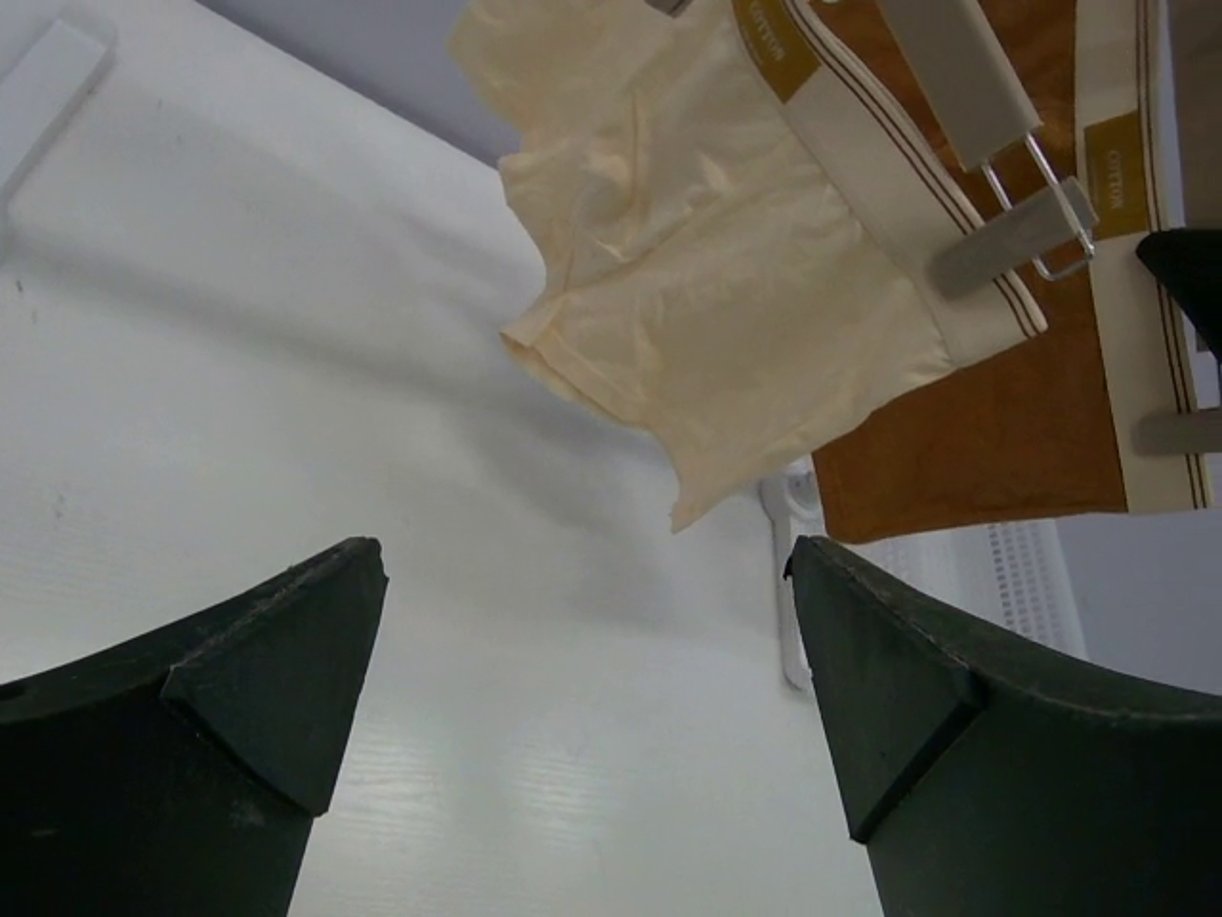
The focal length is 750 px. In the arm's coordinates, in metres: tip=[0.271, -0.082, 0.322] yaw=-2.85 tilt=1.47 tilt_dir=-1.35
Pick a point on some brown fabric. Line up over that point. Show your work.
Brown fabric: at (1012, 438)
Where the gripper would land: (249, 779)
Offset right in the picture ≈ 0.306 m
Offset up in the picture ≈ 0.168 m
Picture right, in the arm's axes = (cos(yaw), sin(yaw)) = (cos(-2.85), sin(-2.85)) = (-0.958, -0.287)
Picture up, in the arm's axes = (-sin(yaw), cos(yaw)) = (0.287, -0.958)
Move = offset right · picture right + offset up · picture up = 0.306 · (-0.958, -0.287) + 0.168 · (0.287, -0.958) = (-0.245, -0.249) m
Target = tip + move = (0.271, -0.082) + (-0.245, -0.249) = (0.026, -0.331) m
Length of the move = √((-0.245)² + (-0.249)²) = 0.349 m
Lined up already (within 0.02 m)? 0.349 ≥ 0.02, so no
